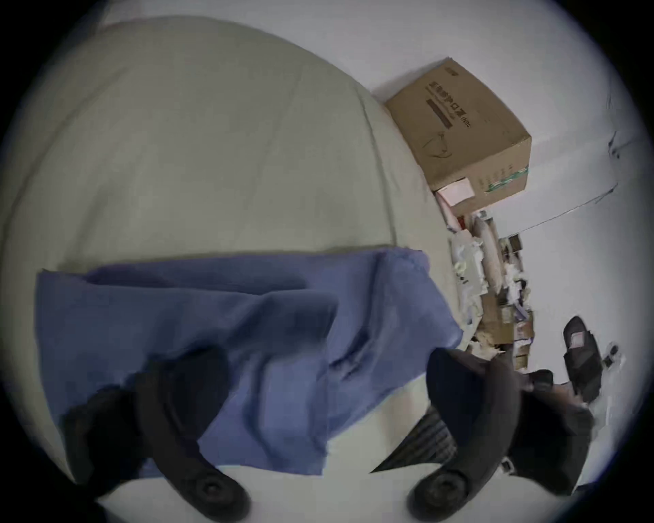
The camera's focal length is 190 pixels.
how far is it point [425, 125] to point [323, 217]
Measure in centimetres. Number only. 83.1
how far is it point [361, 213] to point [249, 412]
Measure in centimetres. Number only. 24.7
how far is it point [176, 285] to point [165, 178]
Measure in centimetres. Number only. 8.6
